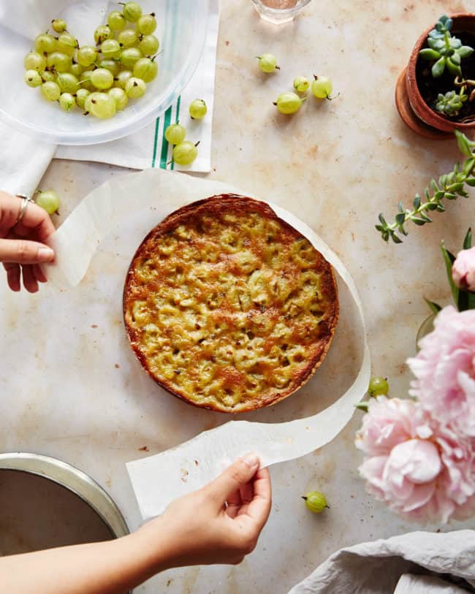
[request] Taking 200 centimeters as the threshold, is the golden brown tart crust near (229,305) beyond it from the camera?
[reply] no
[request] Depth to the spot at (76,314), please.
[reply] 102.3 centimeters
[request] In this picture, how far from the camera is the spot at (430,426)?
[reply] 68.5 centimeters
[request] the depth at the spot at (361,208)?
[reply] 102.7 centimeters
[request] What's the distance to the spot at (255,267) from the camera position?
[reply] 99.1 centimeters
